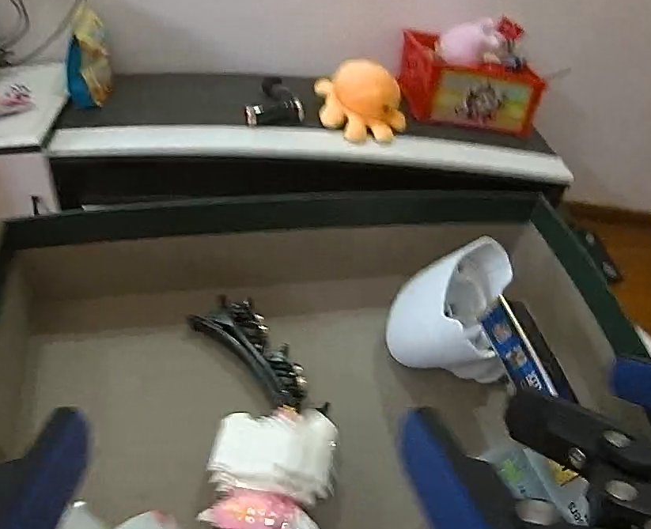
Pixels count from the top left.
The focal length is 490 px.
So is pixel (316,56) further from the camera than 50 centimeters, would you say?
yes
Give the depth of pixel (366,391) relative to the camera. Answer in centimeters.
21.4 centimeters.
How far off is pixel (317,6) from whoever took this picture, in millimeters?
Depth: 1061 millimeters.
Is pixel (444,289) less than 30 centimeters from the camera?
yes
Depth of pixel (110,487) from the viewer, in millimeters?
The camera is 161 millimeters from pixel (110,487).
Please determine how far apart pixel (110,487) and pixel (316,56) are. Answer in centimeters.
It comes to 116.7 centimeters.
